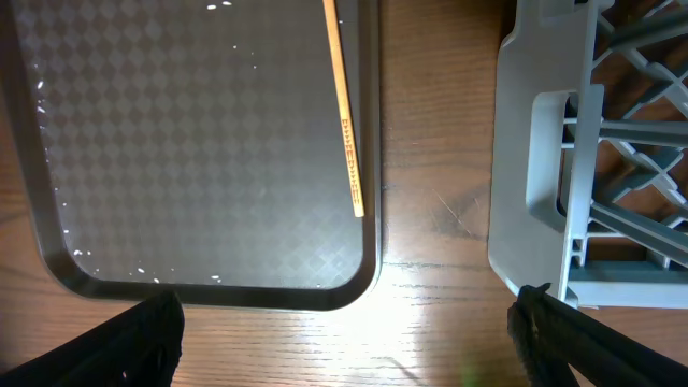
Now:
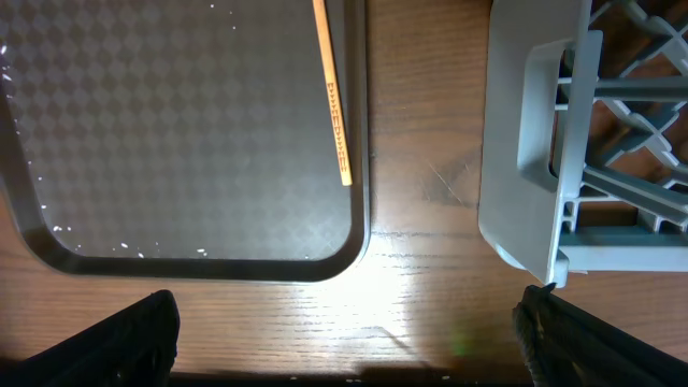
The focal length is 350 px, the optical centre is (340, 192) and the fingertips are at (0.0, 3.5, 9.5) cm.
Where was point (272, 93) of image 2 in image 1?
[289, 128]
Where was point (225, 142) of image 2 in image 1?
[242, 173]
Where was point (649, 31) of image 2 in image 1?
[651, 76]
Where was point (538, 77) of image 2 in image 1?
[544, 119]
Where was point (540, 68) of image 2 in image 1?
[546, 110]
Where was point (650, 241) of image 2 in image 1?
[660, 277]
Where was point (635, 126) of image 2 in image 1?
[641, 164]
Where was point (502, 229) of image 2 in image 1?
[511, 262]
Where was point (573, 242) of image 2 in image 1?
[583, 277]
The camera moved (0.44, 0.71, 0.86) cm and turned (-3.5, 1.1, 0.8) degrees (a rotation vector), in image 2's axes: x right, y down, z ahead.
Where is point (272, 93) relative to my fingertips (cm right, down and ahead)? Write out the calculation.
Match in image 1: (289, 128)
Lens distortion: small
Corrected for the turn = (289, 128) rotated by (3.5, -1.1, -0.8) degrees = (280, 106)
Disparity in y = 106 − 93 = 13 px
Pixels from centre = 106 − 192 = -86 px
Depth = (focal length × move down − pixels from centre × move ahead) ÷ disparity = (350 × 0.71 − (-86) × 0.86) ÷ 13 = (248.5 − (-73.96)) ÷ 13 = 322.46 ÷ 13 = 24.8 cm
Right of the camera = (x − centre x) × depth ÷ focal length = (272 − 340) × 24.8 ÷ 350 = -4.8 cm
Down from the camera = (y − centre y) × depth ÷ focal length = (93 − 192) × 24.8 ÷ 350 = -7.0 cm
From the fingertips = (right, down, depth) − fingertips = (-4.8, -7.0, 24.8) − (0.0, 3.5, 9.5) = (-4.8, -10.5, 15.3) cm
Between the fingers? no
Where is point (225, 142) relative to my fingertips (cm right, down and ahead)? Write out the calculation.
Match in image 1: (242, 173)
Lens distortion: small
Corrected for the turn = (242, 173) rotated by (3.5, -1.1, -0.8) degrees = (234, 153)
Disparity in y = 153 − 142 = 11 px
Pixels from centre = 153 − 192 = -39 px
Depth = (focal length × move down − pixels from centre × move ahead) ÷ disparity = (350 × 0.71 − (-39) × 0.86) ÷ 11 = (248.5 − (-33.54)) ÷ 11 = 282.04 ÷ 11 = 25.6 cm
Right of the camera = (x − centre x) × depth ÷ focal length = (225 − 340) × 25.6 ÷ 350 = -8.4 cm
Down from the camera = (y − centre y) × depth ÷ focal length = (142 − 192) × 25.6 ÷ 350 = -3.7 cm
From the fingertips = (right, down, depth) − fingertips = (-8.4, -3.7, 25.6) − (0.0, 3.5, 9.5) = (-8.4, -7.2, 16.1) cm
Between the fingers? no
